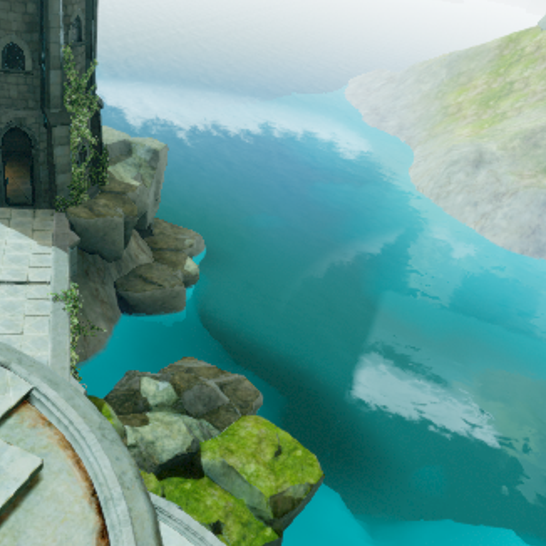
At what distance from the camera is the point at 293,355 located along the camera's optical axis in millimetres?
37897

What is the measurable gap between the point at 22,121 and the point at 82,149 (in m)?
3.08

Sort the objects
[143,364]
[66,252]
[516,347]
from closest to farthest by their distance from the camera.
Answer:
1. [66,252]
2. [143,364]
3. [516,347]

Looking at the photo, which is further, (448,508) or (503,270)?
(503,270)

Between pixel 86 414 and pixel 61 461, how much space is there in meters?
0.51

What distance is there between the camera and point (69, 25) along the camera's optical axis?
22.0 m

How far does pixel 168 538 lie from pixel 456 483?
2136 centimetres

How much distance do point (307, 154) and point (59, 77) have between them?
4657 cm

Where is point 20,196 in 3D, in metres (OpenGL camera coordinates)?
(-12.05, 3.62, -24.61)

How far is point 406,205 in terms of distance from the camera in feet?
170

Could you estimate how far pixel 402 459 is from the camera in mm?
30447

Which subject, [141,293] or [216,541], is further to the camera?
[141,293]

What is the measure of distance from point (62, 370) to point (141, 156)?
65.2 feet

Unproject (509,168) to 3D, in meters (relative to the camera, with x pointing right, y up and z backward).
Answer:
(19.14, 8.29, -49.35)

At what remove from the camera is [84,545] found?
3.55 meters

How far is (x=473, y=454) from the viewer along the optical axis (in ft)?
117

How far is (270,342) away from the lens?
133 feet

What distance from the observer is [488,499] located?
2977 cm

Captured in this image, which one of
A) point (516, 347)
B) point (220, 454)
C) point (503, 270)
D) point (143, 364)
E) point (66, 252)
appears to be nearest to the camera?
point (220, 454)

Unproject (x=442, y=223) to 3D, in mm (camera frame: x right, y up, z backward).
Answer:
(13691, 3781, -47992)

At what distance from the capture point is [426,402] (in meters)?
37.6

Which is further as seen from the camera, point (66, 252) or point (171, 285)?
point (171, 285)

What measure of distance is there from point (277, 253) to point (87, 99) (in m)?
26.7
